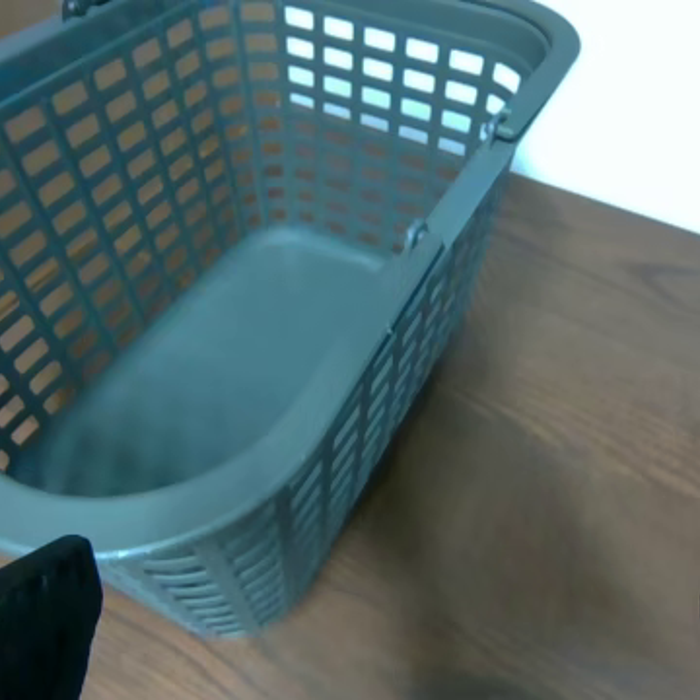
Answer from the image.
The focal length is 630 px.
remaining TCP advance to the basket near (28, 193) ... 34 centimeters
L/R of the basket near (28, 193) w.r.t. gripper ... Left
